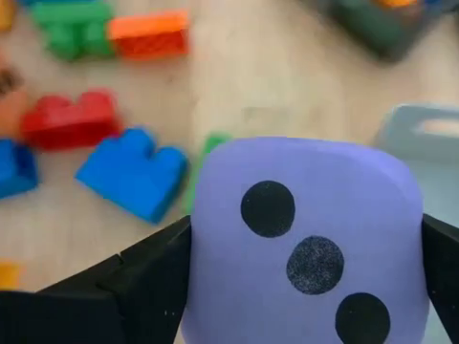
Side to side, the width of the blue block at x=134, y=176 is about 0.064 m.
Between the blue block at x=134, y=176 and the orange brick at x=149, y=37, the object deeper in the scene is the orange brick.
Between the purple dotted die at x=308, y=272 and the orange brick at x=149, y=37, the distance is 0.253 m.
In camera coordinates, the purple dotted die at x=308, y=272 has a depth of 0.096 m.
